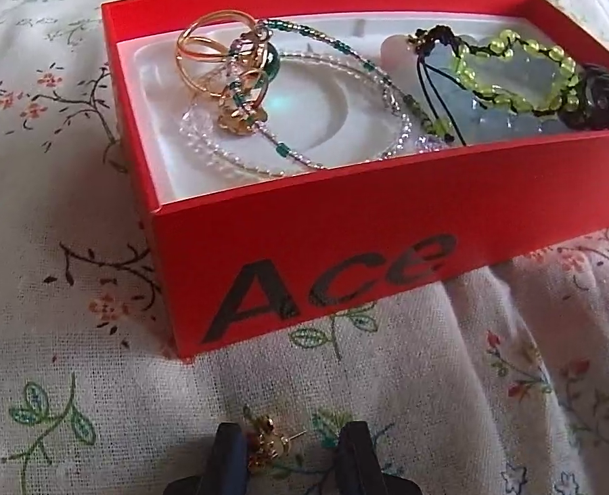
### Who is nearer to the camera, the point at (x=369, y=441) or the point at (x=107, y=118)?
The point at (x=369, y=441)

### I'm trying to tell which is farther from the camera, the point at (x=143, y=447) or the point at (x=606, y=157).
The point at (x=606, y=157)

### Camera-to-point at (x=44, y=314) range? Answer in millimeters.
120 mm

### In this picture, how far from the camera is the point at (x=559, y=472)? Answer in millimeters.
117 mm

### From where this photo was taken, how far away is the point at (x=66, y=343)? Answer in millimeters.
117 mm

